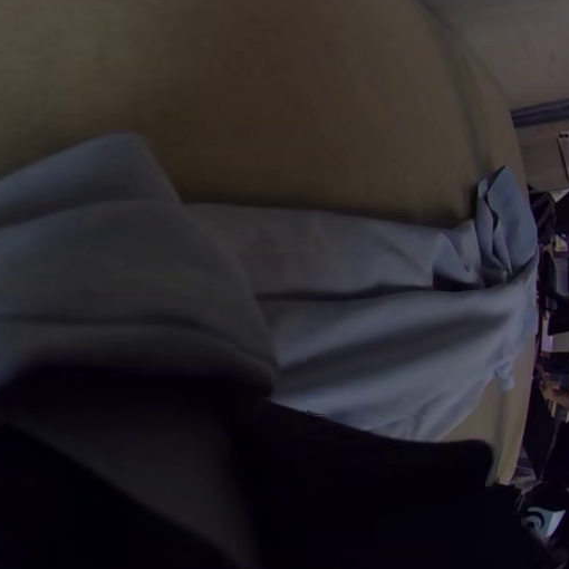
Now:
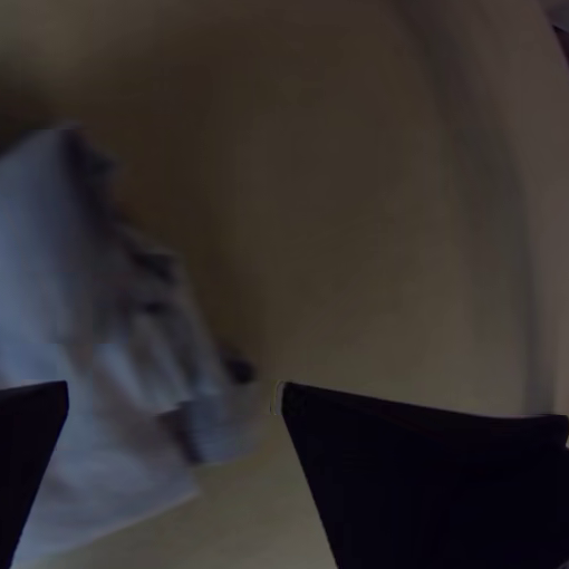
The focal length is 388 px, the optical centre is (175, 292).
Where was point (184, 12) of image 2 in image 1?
[394, 83]
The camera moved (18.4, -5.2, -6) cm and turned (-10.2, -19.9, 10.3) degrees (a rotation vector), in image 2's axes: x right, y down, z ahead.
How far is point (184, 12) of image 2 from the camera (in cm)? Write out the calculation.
Same point in image 1: (394, 83)
Lens distortion: too large to triangulate
Estimated depth ≈ 18.6 cm
